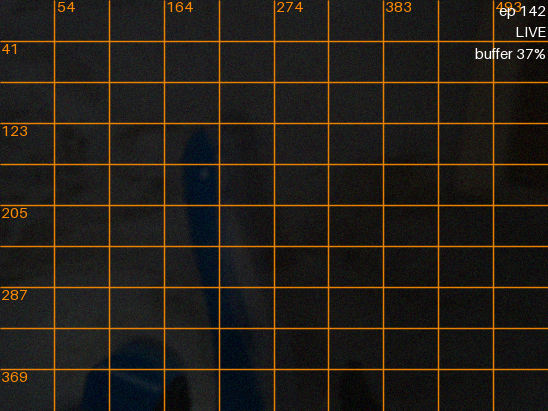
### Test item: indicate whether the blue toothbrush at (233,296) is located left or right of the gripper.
The blue toothbrush at (233,296)? left.

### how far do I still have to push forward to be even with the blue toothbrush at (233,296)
Roughly 1.7 cm ahead of the tips.

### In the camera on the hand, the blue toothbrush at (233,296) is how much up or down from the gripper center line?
Around 1.7 cm up, I think.

